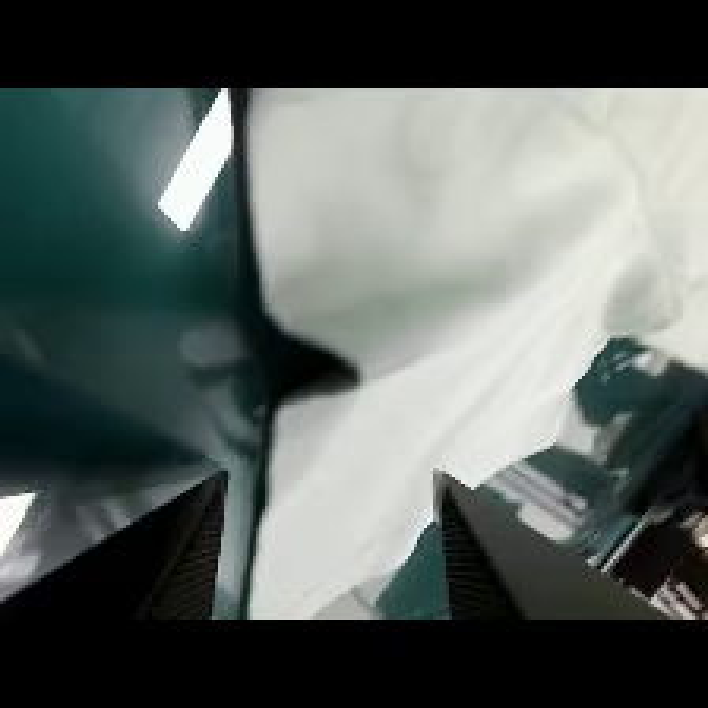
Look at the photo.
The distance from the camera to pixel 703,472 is 81.9 cm.
